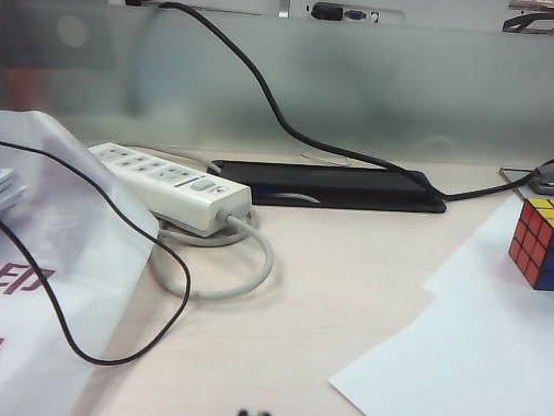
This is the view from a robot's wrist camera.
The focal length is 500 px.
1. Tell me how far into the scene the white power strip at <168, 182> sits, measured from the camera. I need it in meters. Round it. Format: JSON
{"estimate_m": 0.45}
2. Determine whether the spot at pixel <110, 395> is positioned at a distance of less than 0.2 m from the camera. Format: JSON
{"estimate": false}
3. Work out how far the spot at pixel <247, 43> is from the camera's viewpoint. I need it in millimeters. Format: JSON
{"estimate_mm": 581}
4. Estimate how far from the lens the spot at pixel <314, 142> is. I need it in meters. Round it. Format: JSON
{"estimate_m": 0.53}
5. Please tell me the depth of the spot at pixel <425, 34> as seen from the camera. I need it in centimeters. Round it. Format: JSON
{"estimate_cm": 58}
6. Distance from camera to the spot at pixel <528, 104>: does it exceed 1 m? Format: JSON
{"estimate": false}
